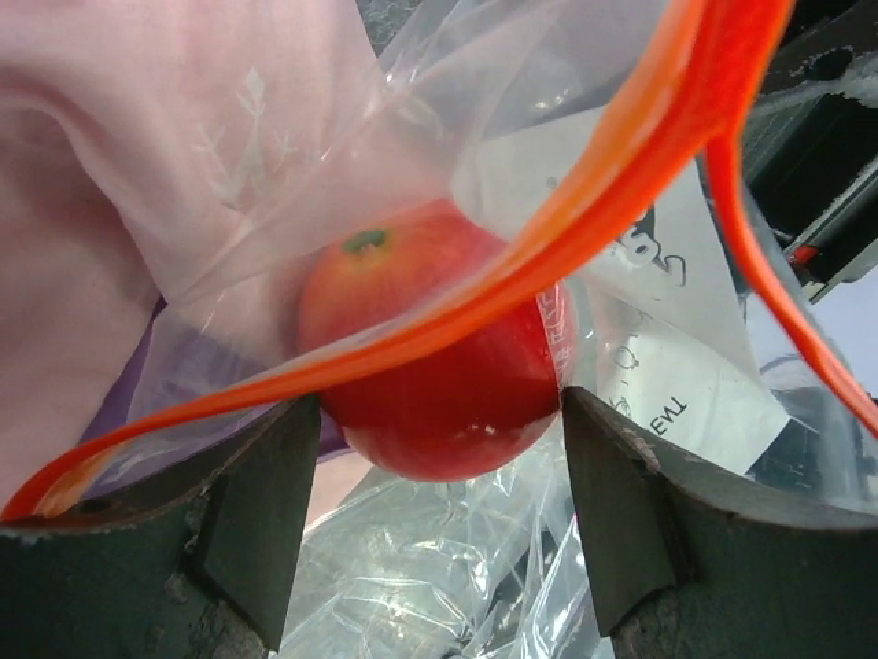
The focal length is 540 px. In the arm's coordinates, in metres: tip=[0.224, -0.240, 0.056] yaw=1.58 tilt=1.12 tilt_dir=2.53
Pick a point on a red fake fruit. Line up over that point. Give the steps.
Red fake fruit: at (449, 415)
Where the gripper would land: (438, 397)
Offset right in the picture: about -0.014 m, ignoring height (the point only appears right of the landing spot because of the viewpoint)
Offset up in the picture: about 0.000 m
Picture right, in the arm's axes = (cos(yaw), sin(yaw)) = (cos(1.58), sin(1.58)) = (-0.009, 1.000)
Picture up, in the arm's axes = (-sin(yaw), cos(yaw)) = (-1.000, -0.009)
Move = offset right * picture right + offset up * picture up = -0.014 * (-0.009, 1.000) + 0.000 * (-1.000, -0.009) = (0.000, -0.014) m
New position = tip + move = (0.224, -0.240) + (0.000, -0.014) = (0.224, -0.254) m
Distance to move = sqrt(0.000^2 + (-0.014)^2) = 0.014 m
Lined up to begin with (within 0.02 m)? 0.014 < 0.02, so yes
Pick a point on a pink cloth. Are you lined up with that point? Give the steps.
Pink cloth: at (154, 116)
Where the gripper would land: (438, 397)
Offset right in the picture: about -0.073 m
Offset up in the picture: about 0.058 m
Picture right, in the arm's axes = (cos(yaw), sin(yaw)) = (cos(1.58), sin(1.58)) = (-0.009, 1.000)
Picture up, in the arm's axes = (-sin(yaw), cos(yaw)) = (-1.000, -0.009)
Move = offset right * picture right + offset up * picture up = -0.073 * (-0.009, 1.000) + 0.058 * (-1.000, -0.009) = (-0.057, -0.074) m
New position = tip + move = (0.224, -0.240) + (-0.057, -0.074) = (0.167, -0.314) m
Distance to move = sqrt((-0.057)^2 + (-0.074)^2) = 0.093 m
Lined up (within 0.02 m)? 0.093 >= 0.02, so no
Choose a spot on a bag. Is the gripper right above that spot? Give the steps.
Bag: at (229, 360)
Where the gripper would land: (438, 397)
Offset right in the picture: about -0.040 m
Offset up in the picture: about 0.011 m
Picture right, in the arm's axes = (cos(yaw), sin(yaw)) = (cos(1.58), sin(1.58)) = (-0.009, 1.000)
Picture up, in the arm's axes = (-sin(yaw), cos(yaw)) = (-1.000, -0.009)
Move = offset right * picture right + offset up * picture up = -0.040 * (-0.009, 1.000) + 0.011 * (-1.000, -0.009) = (-0.011, -0.040) m
New position = tip + move = (0.224, -0.240) + (-0.011, -0.040) = (0.213, -0.280) m
Distance to move = sqrt((-0.011)^2 + (-0.040)^2) = 0.041 m
Lined up (within 0.02 m)? 0.041 >= 0.02, so no
